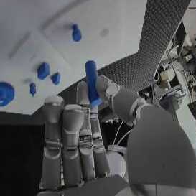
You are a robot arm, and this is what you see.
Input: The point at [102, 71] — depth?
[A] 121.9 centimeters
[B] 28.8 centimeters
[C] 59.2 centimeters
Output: B
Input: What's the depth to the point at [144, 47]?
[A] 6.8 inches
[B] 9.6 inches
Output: B
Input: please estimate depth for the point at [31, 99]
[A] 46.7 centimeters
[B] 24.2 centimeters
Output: B
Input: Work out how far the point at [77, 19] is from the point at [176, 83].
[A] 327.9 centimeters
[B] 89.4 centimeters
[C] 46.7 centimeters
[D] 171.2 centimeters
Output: D
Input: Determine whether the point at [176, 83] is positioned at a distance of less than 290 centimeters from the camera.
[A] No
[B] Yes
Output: B
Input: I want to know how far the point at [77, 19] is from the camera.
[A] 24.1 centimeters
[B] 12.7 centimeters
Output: B
